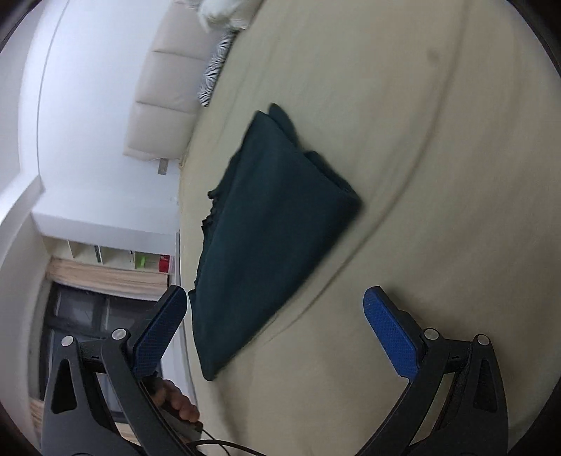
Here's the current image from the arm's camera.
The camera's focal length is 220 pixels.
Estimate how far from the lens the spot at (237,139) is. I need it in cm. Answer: 47.2 centimeters.
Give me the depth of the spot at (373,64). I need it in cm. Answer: 14.7 centimeters.
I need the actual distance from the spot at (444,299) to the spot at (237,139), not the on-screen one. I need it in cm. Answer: 49.0 centimeters.
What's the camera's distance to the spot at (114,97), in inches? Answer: 50.1 inches.
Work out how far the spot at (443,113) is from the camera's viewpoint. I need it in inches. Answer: 3.8 inches.
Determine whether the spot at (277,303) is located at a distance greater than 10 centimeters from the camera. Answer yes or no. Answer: Yes.
